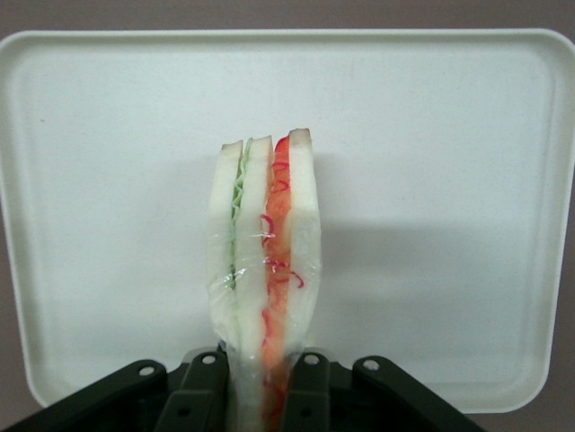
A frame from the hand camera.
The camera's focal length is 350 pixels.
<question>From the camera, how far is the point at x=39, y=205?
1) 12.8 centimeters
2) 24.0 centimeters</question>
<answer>2) 24.0 centimeters</answer>
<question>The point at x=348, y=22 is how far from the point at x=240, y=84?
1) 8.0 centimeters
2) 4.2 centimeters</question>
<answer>1) 8.0 centimeters</answer>
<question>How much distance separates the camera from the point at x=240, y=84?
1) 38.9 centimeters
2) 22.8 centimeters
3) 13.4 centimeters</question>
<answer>2) 22.8 centimeters</answer>
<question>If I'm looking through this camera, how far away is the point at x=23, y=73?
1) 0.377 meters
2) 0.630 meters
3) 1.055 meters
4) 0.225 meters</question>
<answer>4) 0.225 meters</answer>
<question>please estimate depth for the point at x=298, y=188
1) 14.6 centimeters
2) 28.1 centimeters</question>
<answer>1) 14.6 centimeters</answer>
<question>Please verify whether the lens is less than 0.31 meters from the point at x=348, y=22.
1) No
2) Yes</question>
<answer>2) Yes</answer>
